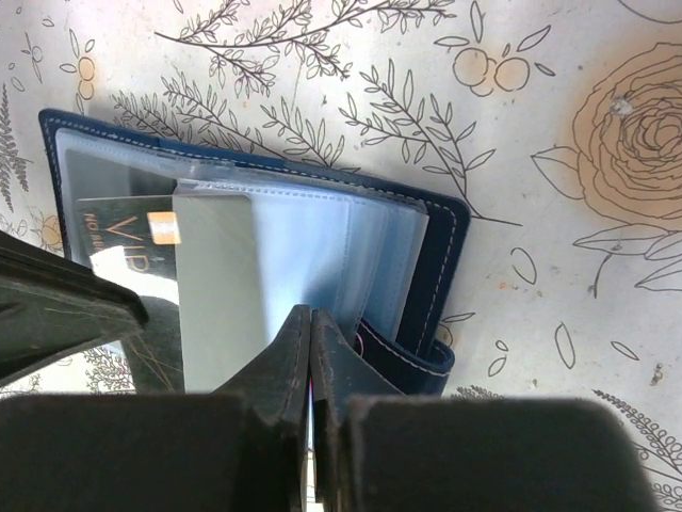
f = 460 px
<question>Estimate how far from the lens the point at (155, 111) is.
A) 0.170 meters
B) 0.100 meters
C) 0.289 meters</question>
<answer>A</answer>
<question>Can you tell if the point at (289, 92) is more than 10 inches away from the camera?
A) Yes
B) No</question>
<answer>B</answer>
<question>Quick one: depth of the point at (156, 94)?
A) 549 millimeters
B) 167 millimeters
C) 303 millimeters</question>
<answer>B</answer>
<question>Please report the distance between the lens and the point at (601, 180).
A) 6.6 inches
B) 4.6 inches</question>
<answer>B</answer>
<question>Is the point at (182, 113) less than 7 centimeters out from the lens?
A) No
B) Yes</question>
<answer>A</answer>
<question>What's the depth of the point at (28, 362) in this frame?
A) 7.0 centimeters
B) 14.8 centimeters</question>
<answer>B</answer>
